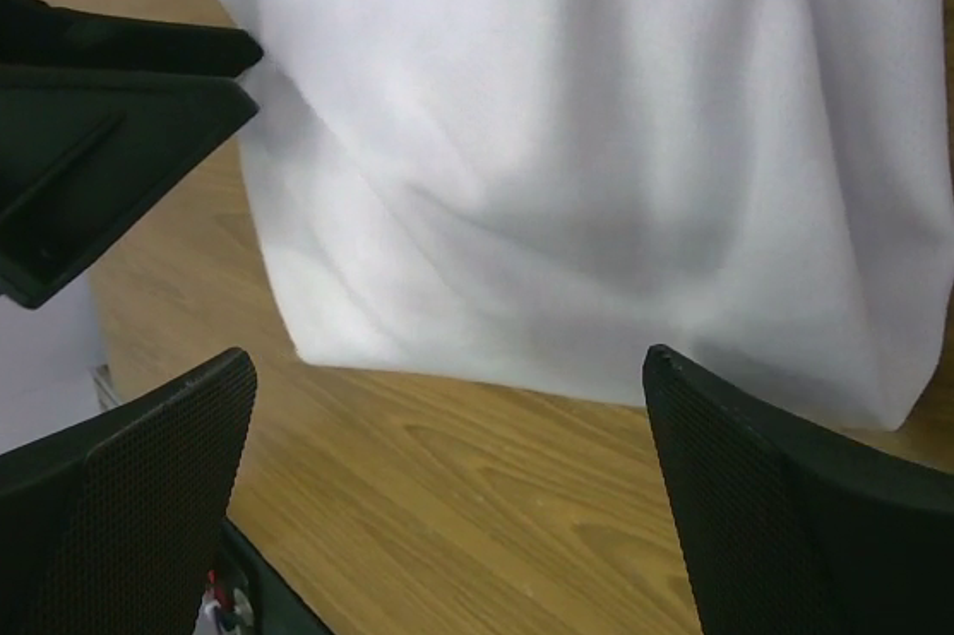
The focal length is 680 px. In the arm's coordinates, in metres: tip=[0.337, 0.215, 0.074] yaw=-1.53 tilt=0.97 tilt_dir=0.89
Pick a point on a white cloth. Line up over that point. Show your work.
White cloth: at (598, 110)
Going straight down, the gripper lands at: (549, 321)
Error right in the image ≈ 0.018 m
Error up in the image ≈ 0.053 m
Image right, in the arm's axes = (cos(yaw), sin(yaw)) = (cos(-1.53), sin(-1.53)) = (0.041, -0.999)
Image up, in the arm's axes = (-sin(yaw), cos(yaw)) = (0.999, 0.041)
Move = error right × image right + error up × image up = 0.018 × (0.041, -0.999) + 0.053 × (0.999, 0.041) = (0.054, -0.016) m
Goal = tip + move = (0.337, 0.215) + (0.054, -0.016) = (0.391, 0.199) m
Distance to move = √(0.054² + (-0.016)²) = 0.056 m
Lined up before moving (within 0.02 m)? 0.056 ≥ 0.02, so no
